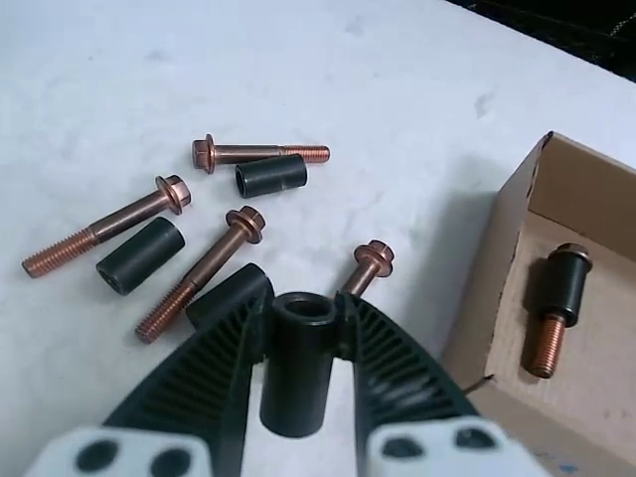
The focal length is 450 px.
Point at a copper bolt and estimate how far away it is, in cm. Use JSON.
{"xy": [245, 223], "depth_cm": 20.9}
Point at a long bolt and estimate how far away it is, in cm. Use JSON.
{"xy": [171, 196], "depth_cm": 21.0}
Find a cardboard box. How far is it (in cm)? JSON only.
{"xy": [568, 194], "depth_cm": 24.7}
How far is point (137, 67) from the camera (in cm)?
27.8
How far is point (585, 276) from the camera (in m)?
0.227
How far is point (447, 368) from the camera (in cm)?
19.1
